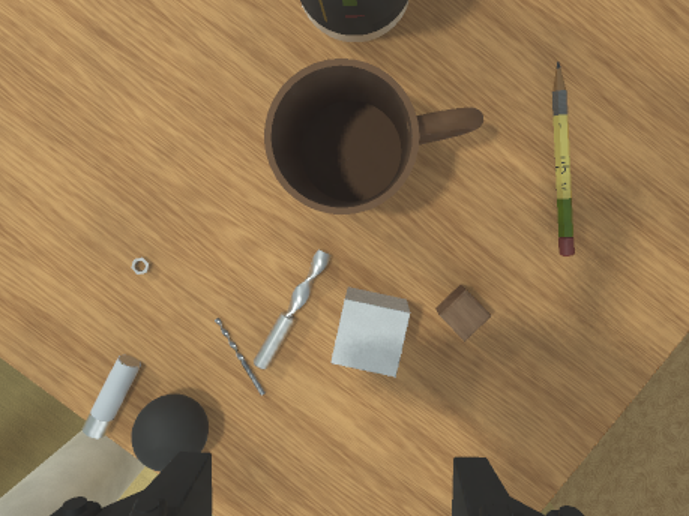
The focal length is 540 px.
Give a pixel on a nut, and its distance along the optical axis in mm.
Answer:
(137, 269), 341 mm

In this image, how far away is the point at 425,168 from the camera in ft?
1.071

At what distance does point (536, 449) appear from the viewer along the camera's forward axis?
0.346 m

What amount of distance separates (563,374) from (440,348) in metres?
0.078

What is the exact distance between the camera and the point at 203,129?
33.1cm

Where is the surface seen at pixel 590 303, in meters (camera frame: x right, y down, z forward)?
(0.153, 0.028, 0.332)

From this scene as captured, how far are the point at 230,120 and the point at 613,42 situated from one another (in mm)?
236

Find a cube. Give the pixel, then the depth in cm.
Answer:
(371, 332), 30.4 cm

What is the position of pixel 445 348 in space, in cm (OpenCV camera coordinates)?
(6.3, 5.6, 34.0)

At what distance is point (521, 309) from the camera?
0.334 meters

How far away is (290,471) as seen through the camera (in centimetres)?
35.6

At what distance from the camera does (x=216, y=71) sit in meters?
0.326

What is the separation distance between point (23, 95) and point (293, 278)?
198 mm

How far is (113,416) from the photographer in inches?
13.69

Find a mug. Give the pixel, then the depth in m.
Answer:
[350,135], 0.322 m

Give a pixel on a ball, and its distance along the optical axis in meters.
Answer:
(168, 429), 0.314 meters

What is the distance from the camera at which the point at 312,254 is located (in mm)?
337
